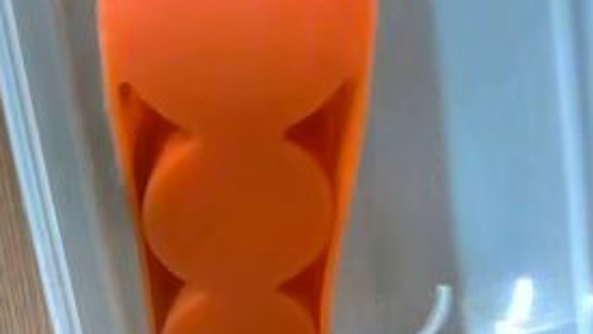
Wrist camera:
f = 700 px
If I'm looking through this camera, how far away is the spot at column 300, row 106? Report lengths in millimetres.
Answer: ~54 mm
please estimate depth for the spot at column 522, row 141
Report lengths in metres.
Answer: ~0.28 m
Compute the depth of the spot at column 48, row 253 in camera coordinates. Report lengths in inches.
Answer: ~12 in
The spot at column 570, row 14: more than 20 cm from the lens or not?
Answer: yes
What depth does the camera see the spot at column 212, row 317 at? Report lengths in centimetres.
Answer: ~6 cm
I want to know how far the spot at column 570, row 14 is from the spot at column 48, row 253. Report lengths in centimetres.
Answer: ~22 cm
